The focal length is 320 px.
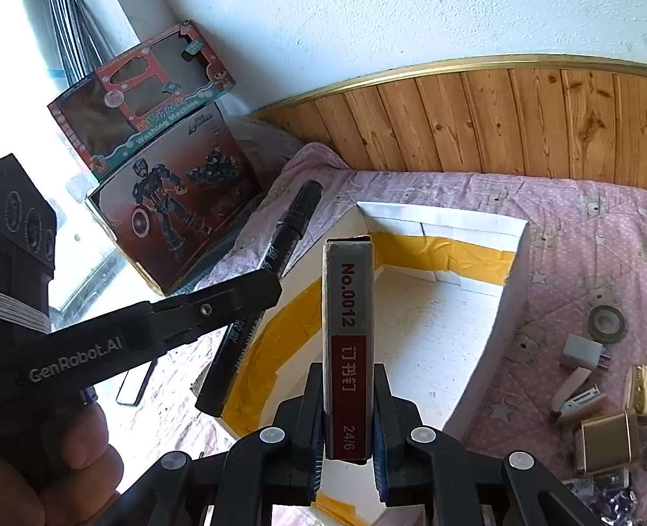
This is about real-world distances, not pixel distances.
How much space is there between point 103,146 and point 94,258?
4272mm

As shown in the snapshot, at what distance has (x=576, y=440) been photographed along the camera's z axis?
179mm

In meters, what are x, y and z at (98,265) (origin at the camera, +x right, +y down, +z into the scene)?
(-3.182, -0.032, 3.771)

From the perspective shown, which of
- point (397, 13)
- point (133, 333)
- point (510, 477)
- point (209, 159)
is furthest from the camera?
point (209, 159)

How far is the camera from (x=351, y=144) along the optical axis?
75.4 cm

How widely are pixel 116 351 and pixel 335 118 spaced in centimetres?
74.8

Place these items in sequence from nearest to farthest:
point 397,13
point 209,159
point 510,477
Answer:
point 510,477 < point 397,13 < point 209,159

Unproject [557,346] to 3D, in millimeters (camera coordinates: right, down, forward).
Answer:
(252, 85, 273)

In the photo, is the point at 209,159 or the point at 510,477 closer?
the point at 510,477

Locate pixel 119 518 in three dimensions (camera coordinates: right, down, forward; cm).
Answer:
(-4.7, 5.4, 4.3)

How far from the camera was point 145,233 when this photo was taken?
70.6 cm

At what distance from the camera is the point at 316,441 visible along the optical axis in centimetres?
7.8

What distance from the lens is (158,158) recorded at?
0.710 metres

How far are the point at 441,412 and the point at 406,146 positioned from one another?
0.557m

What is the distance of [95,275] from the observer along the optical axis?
363.0 centimetres

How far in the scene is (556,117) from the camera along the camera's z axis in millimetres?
400

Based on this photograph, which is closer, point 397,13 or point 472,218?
point 472,218

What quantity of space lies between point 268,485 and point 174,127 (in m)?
0.867

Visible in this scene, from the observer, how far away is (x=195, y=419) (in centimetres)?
41.5

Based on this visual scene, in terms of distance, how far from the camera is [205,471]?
6.7cm

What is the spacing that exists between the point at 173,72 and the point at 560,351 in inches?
40.47

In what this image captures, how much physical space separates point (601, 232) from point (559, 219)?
7.4cm

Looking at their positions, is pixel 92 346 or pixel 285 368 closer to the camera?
pixel 92 346
